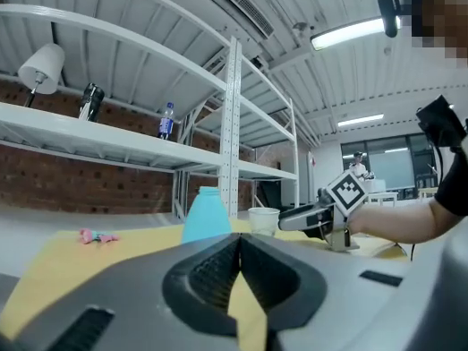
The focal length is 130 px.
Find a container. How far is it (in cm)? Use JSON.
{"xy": [208, 215], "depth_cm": 15.8}
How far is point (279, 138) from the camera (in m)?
1.388
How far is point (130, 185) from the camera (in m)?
0.785
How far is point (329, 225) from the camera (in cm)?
23.7
